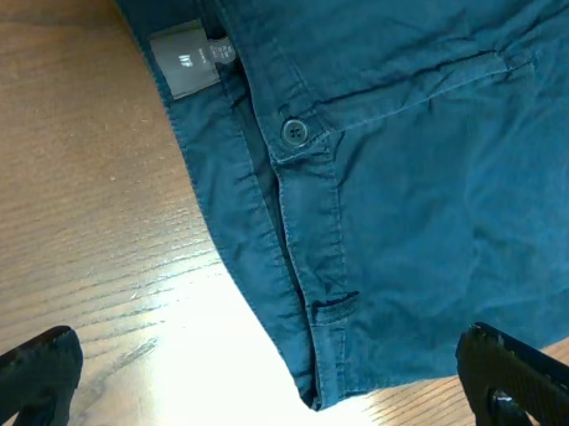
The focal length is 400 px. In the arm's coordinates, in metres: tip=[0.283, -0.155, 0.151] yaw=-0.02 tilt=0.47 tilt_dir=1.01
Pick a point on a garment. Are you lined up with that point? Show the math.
Garment: at (420, 139)
Going straight down, the gripper lands at: (203, 243)
Offset right in the image: about 0.140 m
Offset up in the image: about 0.069 m
Image right, in the arm's axes = (cos(yaw), sin(yaw)) = (cos(-0.02), sin(-0.02)) = (1.000, -0.020)
Image up, in the arm's axes = (-sin(yaw), cos(yaw)) = (0.020, 1.000)
Move = offset right * image right + offset up * image up = 0.140 * (1.000, -0.020) + 0.069 * (0.020, 1.000) = (0.141, 0.066) m
New position = tip + move = (0.283, -0.155) + (0.141, 0.066) = (0.424, -0.089) m
Distance to move = sqrt(0.141^2 + 0.066^2) = 0.156 m
Lined up (within 0.02 m)? 0.156 >= 0.02, so no
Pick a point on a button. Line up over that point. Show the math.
Button: at (294, 129)
Going straight down, the gripper lands at: (203, 243)
Offset right in the image: about 0.051 m
Offset up in the image: about 0.070 m
Image right, in the arm's axes = (cos(yaw), sin(yaw)) = (cos(-0.02), sin(-0.02)) = (1.000, -0.020)
Image up, in the arm's axes = (-sin(yaw), cos(yaw)) = (0.020, 1.000)
Move = offset right * image right + offset up * image up = 0.051 * (1.000, -0.020) + 0.070 * (0.020, 1.000) = (0.052, 0.069) m
New position = tip + move = (0.283, -0.155) + (0.052, 0.069) = (0.335, -0.086) m
Distance to move = sqrt(0.052^2 + 0.069^2) = 0.086 m
Already lined up (within 0.02 m)? 0.086 >= 0.02, so no
